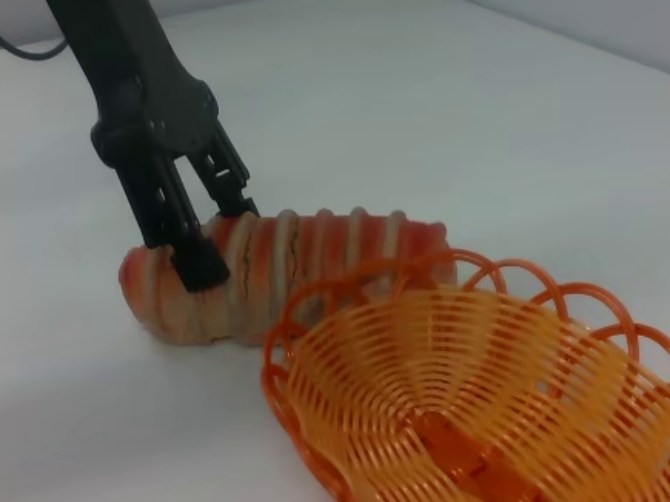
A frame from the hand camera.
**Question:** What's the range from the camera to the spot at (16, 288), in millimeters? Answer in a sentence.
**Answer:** Relative to the camera, the spot at (16, 288) sits at a depth of 466mm.

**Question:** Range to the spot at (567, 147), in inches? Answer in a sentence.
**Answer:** Looking through the camera, the spot at (567, 147) is about 22.1in away.

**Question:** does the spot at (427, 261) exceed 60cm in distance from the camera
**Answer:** No.

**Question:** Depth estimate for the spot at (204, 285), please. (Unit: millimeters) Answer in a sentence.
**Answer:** The z-distance from the camera to the spot at (204, 285) is 387mm.

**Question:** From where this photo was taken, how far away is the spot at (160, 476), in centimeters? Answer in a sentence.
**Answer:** The estimated depth of the spot at (160, 476) from the camera is 34.1cm.

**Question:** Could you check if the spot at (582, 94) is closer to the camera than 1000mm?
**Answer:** Yes.

